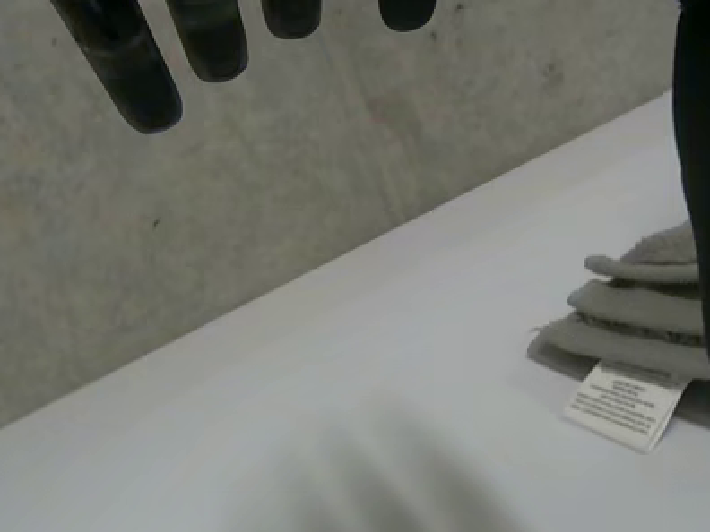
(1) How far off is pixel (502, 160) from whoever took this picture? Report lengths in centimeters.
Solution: 72.1 cm
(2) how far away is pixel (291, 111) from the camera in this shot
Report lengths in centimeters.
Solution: 65.6 cm
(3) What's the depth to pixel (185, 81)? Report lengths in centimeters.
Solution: 62.5 cm
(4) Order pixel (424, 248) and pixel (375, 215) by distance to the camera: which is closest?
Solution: Pixel (424, 248)
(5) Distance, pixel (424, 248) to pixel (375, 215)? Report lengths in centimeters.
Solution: 10.6 cm
